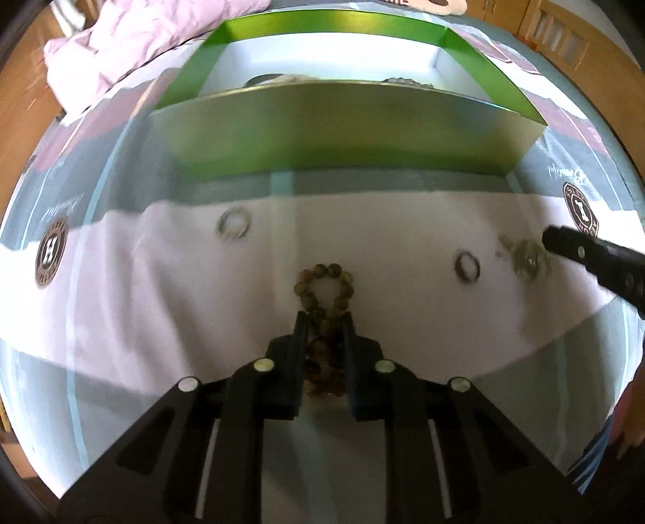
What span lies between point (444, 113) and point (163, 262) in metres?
0.202

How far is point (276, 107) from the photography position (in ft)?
0.379

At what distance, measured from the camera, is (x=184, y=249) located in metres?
0.144

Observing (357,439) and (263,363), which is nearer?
(263,363)

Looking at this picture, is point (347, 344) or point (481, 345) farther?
point (481, 345)

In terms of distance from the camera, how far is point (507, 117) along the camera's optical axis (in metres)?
0.112

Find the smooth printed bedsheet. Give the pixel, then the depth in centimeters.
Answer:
[121,306], 12.7 centimeters

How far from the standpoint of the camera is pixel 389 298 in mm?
137

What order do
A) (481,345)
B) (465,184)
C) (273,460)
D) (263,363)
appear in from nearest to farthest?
(263,363), (273,460), (481,345), (465,184)

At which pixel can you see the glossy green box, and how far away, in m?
(322,133), 0.137 m

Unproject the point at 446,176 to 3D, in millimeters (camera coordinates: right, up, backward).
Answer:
(97, 62, -171)

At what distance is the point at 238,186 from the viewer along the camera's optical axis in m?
0.164

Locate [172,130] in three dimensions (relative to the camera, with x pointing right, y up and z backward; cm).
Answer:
(-9.0, 7.5, -11.5)

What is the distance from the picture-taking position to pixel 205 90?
0.165 metres

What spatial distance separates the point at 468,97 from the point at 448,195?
0.253ft

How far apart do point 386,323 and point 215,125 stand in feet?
0.493

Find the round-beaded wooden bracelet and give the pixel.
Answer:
[324, 282]

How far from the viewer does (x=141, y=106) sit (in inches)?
8.36

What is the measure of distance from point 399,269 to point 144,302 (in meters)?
0.165

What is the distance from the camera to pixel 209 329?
0.419 feet
